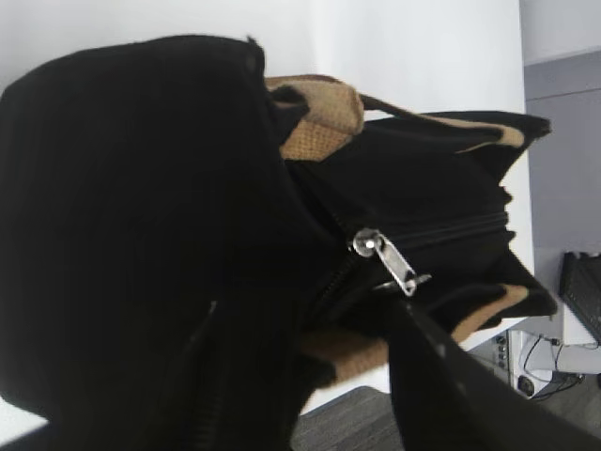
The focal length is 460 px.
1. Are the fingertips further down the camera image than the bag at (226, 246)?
Yes
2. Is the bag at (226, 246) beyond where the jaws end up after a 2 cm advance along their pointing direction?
Yes
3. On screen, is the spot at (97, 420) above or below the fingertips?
Below
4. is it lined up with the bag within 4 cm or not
Yes
